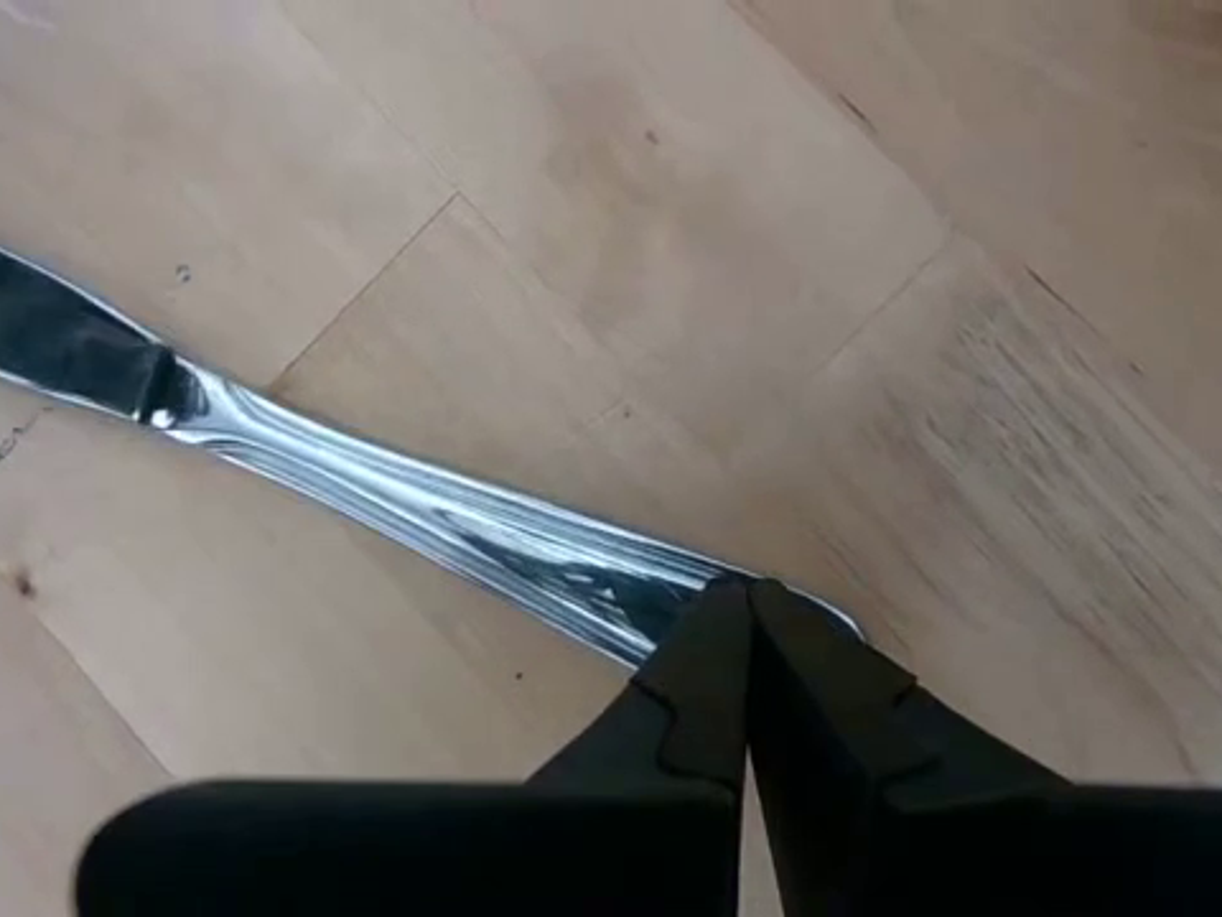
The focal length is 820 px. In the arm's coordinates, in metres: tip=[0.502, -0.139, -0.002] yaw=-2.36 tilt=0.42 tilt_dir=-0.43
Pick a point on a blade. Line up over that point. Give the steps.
Blade: at (3, 319)
Where the gripper would land: (747, 599)
Gap right in the picture ≈ -0.111 m
Gap up in the picture ≈ 0.040 m
Picture right, in the arm's axes = (cos(yaw), sin(yaw)) = (cos(-2.36), sin(-2.36)) = (-0.710, -0.704)
Picture up, in the arm's axes = (-sin(yaw), cos(yaw)) = (0.704, -0.710)
Move = gap right * picture right + gap up * picture up = -0.111 * (-0.710, -0.704) + 0.040 * (0.704, -0.710) = (0.107, 0.050) m
New position = tip + move = (0.502, -0.139) + (0.107, 0.050) = (0.609, -0.089) m
Distance to move = sqrt(0.107^2 + 0.050^2) = 0.118 m
Already lined up (within 0.02 m)? 0.118 >= 0.02, so no
